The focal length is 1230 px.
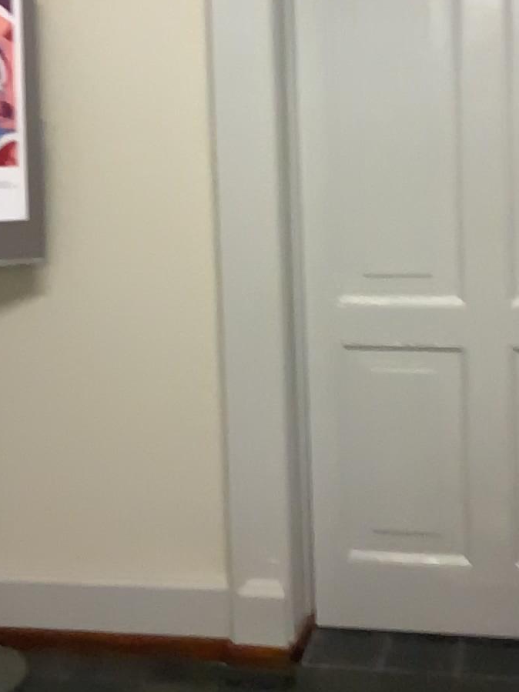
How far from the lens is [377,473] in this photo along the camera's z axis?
3462 mm

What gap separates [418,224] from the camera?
10.8 ft

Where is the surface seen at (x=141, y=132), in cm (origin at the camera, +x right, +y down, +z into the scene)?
(-31, -56, 321)

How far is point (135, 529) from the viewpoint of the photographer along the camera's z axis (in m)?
3.46

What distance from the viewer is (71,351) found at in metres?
3.39

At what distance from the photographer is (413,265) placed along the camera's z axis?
331 centimetres

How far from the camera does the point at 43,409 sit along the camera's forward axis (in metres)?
3.45

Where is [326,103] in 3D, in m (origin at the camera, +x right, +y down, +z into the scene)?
(0.18, -0.65, 3.26)

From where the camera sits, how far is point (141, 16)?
3.14m

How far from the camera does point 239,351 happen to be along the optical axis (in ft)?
10.6

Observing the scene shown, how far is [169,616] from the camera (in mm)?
3454

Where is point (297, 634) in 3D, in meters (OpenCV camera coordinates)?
(0.10, 0.77, 3.46)
